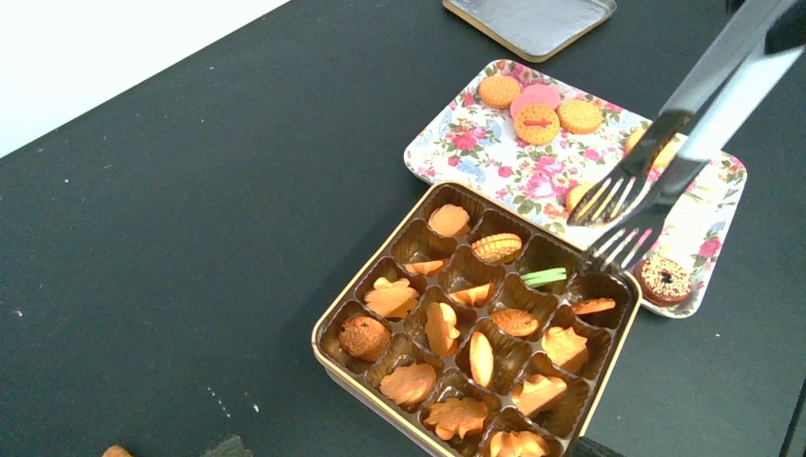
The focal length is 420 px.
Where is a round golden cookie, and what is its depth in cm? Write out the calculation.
Position in the image: (580, 114)
Opposite edges: (559, 117), (602, 117)
Size in pixels = 602 − 559 = 43 px
True size ≈ 4.8 cm
Depth = focal length × true size / size in pixels = 420 × 4.8 / 43 = 46.9 cm
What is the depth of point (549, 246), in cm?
32.8
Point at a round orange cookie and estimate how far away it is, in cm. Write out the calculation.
Position in the image: (535, 119)
Opposite edges: (514, 124), (559, 124)
Size in pixels = 559 − 514 = 45 px
True size ≈ 4.8 cm
Depth = focal length × true size / size in pixels = 420 × 4.8 / 45 = 44.8 cm
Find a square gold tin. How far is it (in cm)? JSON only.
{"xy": [415, 245], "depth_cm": 35.1}
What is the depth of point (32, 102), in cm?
44.9
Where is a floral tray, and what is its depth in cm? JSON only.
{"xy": [469, 149], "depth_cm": 44.0}
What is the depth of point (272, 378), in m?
0.321
